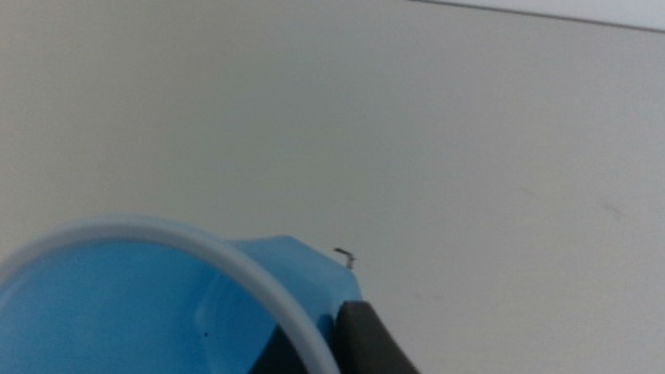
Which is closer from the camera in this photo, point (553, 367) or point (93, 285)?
point (93, 285)

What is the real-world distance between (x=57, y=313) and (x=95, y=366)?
0.050 ft

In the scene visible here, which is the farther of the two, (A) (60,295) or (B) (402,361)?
(A) (60,295)

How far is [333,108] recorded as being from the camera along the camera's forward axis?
343mm

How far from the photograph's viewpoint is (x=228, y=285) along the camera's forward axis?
17.3 centimetres

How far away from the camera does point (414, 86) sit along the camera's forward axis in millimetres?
345

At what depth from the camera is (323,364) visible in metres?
0.10

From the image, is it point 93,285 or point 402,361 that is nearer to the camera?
point 402,361

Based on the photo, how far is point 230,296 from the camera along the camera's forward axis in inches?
6.74

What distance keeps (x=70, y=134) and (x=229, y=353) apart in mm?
208

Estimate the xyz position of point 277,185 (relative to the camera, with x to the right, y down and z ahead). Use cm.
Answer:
(-2.9, -0.1, 33.4)

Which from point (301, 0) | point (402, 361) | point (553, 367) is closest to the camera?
point (402, 361)

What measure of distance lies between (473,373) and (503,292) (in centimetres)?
4.2

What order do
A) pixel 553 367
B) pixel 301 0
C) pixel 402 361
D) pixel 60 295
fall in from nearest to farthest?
1. pixel 402 361
2. pixel 60 295
3. pixel 553 367
4. pixel 301 0

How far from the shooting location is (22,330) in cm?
13.5

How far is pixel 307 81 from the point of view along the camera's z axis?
344 millimetres

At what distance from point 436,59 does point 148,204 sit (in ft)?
0.56

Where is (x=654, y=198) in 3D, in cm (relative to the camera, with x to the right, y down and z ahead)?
(15.7, 0.5, 32.8)

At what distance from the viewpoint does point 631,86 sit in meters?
0.34

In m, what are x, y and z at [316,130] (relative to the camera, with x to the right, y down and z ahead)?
(-0.009, -0.030, 0.341)

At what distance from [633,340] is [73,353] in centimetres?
26.7

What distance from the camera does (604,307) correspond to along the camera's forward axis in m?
0.32

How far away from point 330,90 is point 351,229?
0.247 ft
